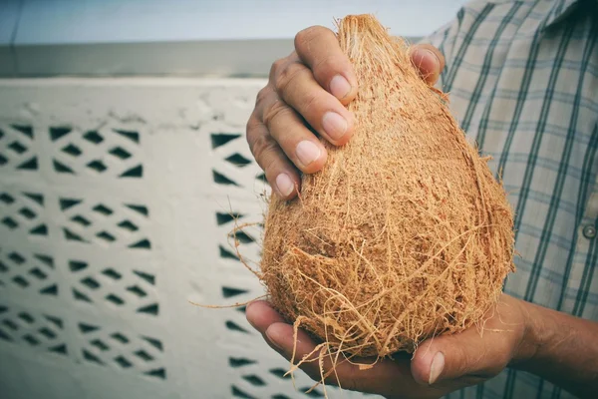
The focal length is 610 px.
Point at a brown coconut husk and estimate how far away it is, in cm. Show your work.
Location: (389, 218)
Edges: (377, 356), (407, 48)
Size in the image = √((407 − 377)² + (356 − 48)²) = 309 px
True size ≈ 17.0 cm
Depth = focal length × true size / size in the image = 610 × 17.0 / 309 = 33.6 cm
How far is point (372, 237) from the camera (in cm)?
32.7
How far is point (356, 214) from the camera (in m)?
0.330
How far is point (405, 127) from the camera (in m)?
0.343
